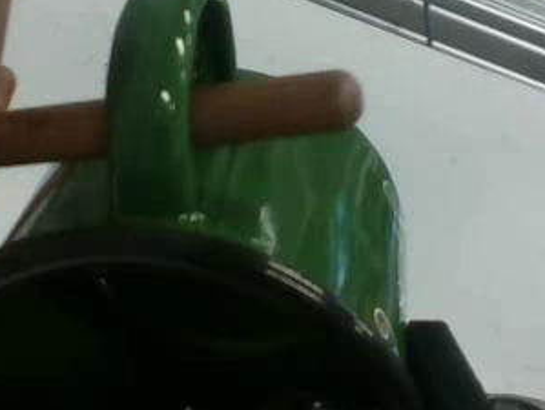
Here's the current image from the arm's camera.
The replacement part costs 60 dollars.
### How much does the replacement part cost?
60 dollars

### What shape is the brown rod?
It is a long cylinder with a rounded end.

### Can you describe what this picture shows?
A shiny green mug is seen close up with a brown wooden rod passing through its handle, above a pale surface.

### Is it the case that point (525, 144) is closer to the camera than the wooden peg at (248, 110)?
No

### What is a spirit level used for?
A spirit level is used to check whether a surface is perfectly horizontal or vertical.

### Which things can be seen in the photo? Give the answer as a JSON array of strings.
["green mug", "brown wooden rod", "pale surface", "grey metallic strip", "black object"]

